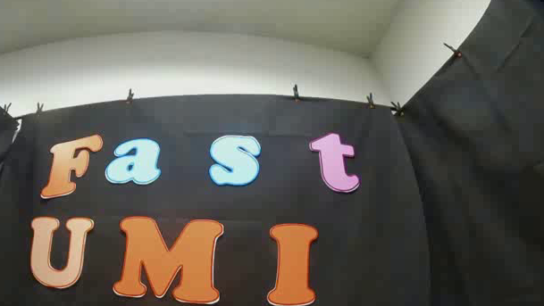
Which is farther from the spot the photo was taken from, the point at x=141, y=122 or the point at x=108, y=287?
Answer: The point at x=141, y=122 is more distant.
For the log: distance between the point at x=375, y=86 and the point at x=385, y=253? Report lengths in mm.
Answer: About 1534 mm, straight-line.
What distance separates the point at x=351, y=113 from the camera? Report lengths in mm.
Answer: I'd estimate 1303 mm.
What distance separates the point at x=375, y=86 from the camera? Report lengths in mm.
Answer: About 2026 mm from the camera.
